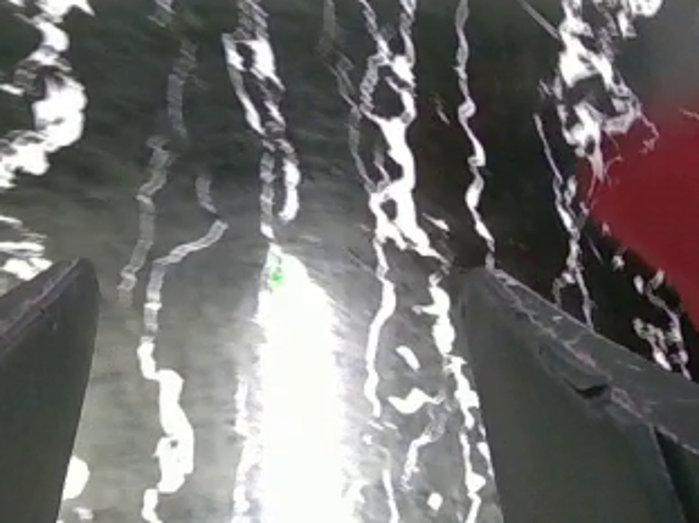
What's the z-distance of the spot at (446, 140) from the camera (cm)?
That's 40.9 cm.

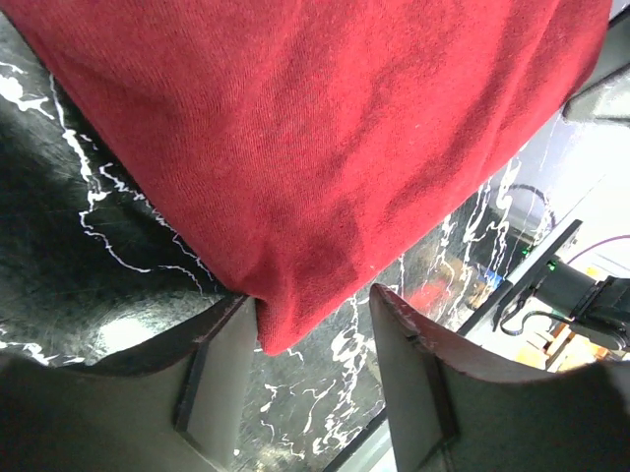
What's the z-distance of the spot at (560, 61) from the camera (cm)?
That's 18.3 cm.

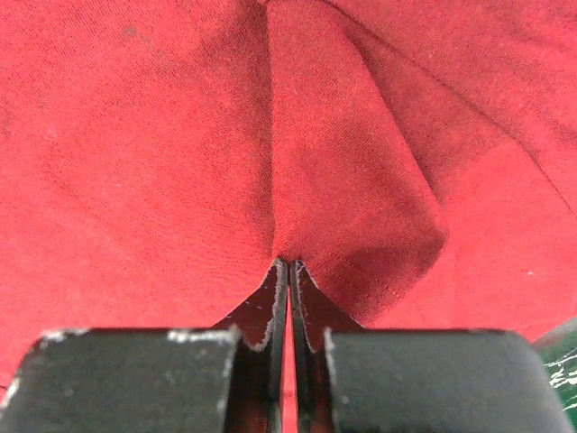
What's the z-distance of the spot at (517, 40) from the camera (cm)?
That's 12.5 cm.

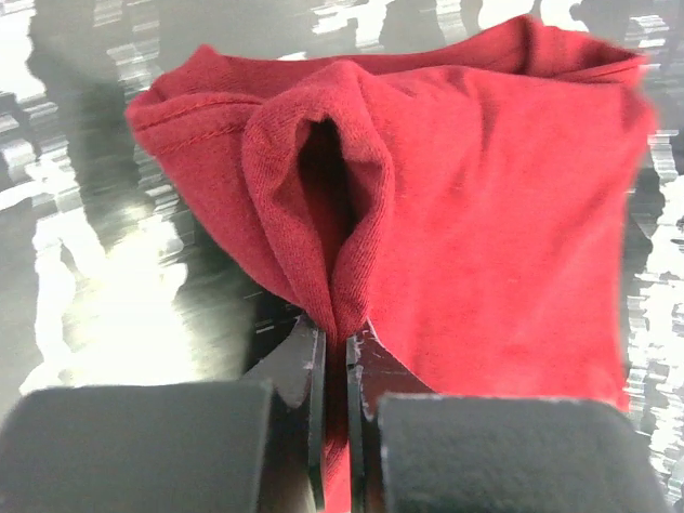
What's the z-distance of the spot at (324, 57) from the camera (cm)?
That's 17.7 cm.

